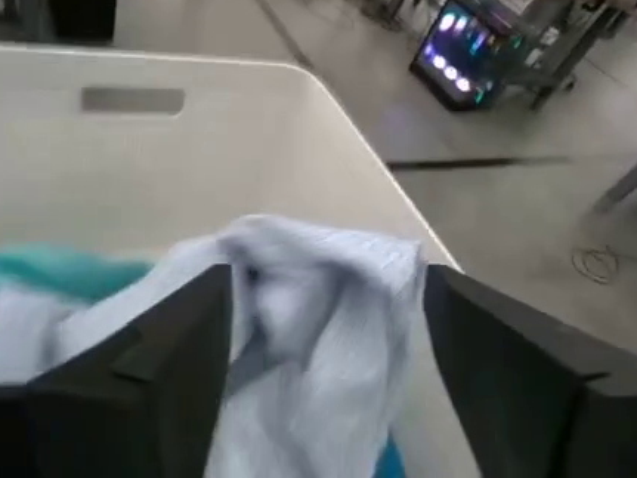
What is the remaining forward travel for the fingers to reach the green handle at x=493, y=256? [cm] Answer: Not in the image
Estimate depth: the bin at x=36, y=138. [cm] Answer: 33.7
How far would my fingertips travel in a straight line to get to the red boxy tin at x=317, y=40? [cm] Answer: No red boxy tin visible
